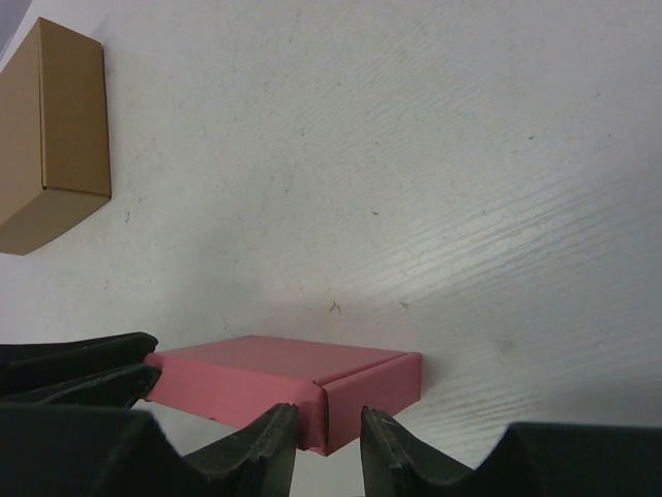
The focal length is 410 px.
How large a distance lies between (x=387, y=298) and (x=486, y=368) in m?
0.060

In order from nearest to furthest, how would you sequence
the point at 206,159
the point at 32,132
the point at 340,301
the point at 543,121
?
the point at 543,121, the point at 340,301, the point at 206,159, the point at 32,132

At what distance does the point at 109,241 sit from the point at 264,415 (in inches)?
14.54

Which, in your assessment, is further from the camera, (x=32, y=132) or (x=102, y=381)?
(x=32, y=132)

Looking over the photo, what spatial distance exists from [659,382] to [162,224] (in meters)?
0.346

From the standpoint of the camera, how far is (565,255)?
17.0 centimetres

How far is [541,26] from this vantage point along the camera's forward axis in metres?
0.179

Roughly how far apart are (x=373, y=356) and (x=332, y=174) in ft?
0.367

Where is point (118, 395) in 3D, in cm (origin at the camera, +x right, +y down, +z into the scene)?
(-10.5, 7.4, 20.2)

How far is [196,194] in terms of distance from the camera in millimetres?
329

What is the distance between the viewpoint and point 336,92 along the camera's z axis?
24.7 cm

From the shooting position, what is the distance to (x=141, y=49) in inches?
15.39

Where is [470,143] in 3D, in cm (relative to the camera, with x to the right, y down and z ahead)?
(6.8, -5.0, 19.7)

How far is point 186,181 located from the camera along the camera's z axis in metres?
0.337

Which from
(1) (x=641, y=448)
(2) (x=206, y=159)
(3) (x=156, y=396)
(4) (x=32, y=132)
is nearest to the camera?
(1) (x=641, y=448)

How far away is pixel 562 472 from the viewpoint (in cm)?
3.6

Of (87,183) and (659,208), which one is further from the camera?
(87,183)

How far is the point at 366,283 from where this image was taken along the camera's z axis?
0.751 ft

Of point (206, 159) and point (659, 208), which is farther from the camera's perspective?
point (206, 159)

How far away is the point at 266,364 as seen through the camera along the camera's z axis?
0.175m

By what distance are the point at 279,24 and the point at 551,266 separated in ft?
0.763

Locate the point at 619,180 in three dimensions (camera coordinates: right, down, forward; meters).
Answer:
(0.115, -0.026, 0.160)

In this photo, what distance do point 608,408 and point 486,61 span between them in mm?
160
